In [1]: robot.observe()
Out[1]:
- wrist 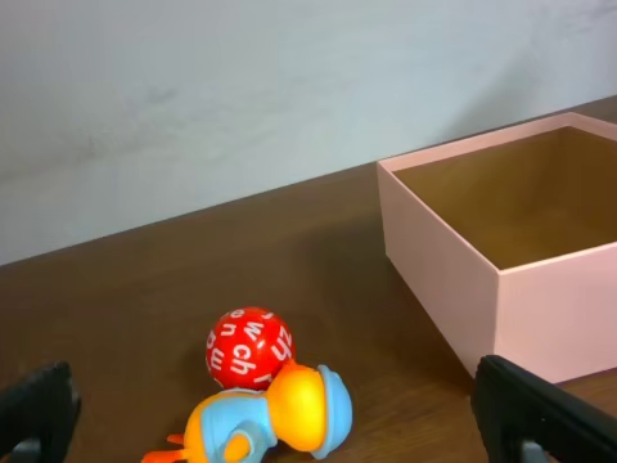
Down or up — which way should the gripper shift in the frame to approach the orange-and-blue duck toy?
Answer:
down
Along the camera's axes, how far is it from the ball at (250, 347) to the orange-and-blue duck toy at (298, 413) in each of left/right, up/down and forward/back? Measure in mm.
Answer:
32 right, then 27 down, then 42 back
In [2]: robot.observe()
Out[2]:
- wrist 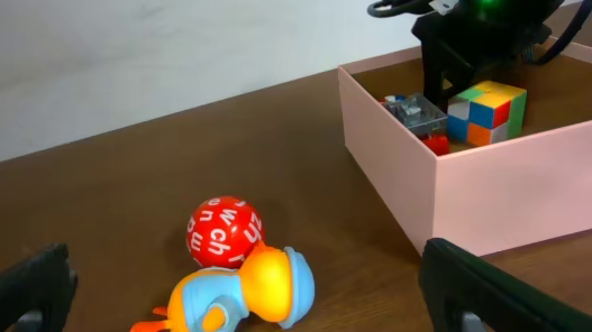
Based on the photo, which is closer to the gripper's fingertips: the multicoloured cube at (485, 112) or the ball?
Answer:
ball
